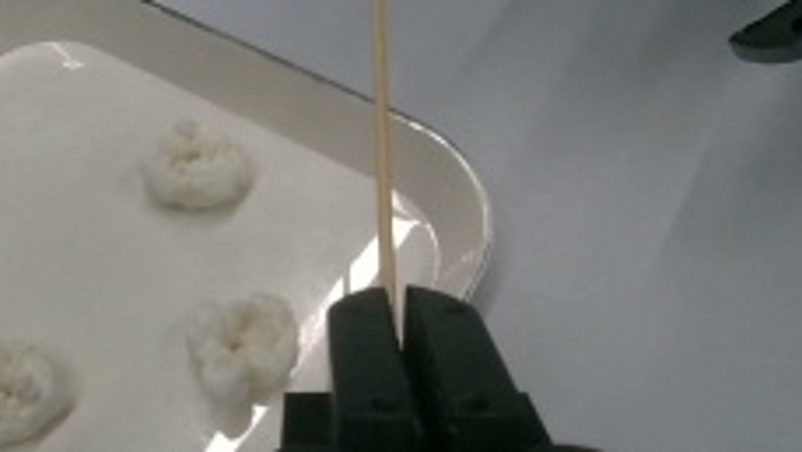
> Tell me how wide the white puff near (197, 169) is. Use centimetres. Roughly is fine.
Width-wise, the white puff near (197, 169) comes in at 2 centimeters.
